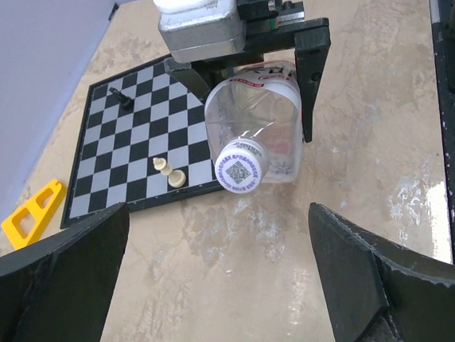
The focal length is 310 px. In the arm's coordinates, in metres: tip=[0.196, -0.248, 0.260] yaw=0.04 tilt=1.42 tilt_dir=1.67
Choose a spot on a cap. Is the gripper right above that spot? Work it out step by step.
Cap: at (239, 167)
Where the gripper would land: (308, 293)
Gap right in the image ≈ 0.004 m
Gap up in the image ≈ 0.035 m
Image right, in the arm's axes = (cos(yaw), sin(yaw)) = (cos(0.04), sin(0.04)) = (0.999, 0.040)
Image up, in the arm's axes = (-sin(yaw), cos(yaw)) = (-0.040, 0.999)
Move = gap right × image right + gap up × image up = 0.004 × (0.999, 0.040) + 0.035 × (-0.040, 0.999) = (0.003, 0.035) m
Goal = tip + move = (0.196, -0.248) + (0.003, 0.035) = (0.199, -0.213) m
Distance to move = √(0.003² + 0.035²) = 0.035 m
Lined up (within 0.02 m)? 0.035 ≥ 0.02, so no
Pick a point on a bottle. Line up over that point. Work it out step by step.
Bottle: at (262, 119)
Where the gripper would land: (308, 293)
Gap right in the image ≈ 0.015 m (as if seen from straight overhead; perspective puts the point's pixel left of the landing spot)
Gap up in the image ≈ 0.079 m
Image right, in the arm's axes = (cos(yaw), sin(yaw)) = (cos(0.04), sin(0.04)) = (0.999, 0.040)
Image up, in the arm's axes = (-sin(yaw), cos(yaw)) = (-0.040, 0.999)
Move = gap right × image right + gap up × image up = 0.015 × (0.999, 0.040) + 0.079 × (-0.040, 0.999) = (0.012, 0.080) m
Goal = tip + move = (0.196, -0.248) + (0.012, 0.080) = (0.208, -0.168) m
Distance to move = √(0.012² + 0.080²) = 0.081 m
Already lined up (within 0.02 m)? 0.081 ≥ 0.02, so no
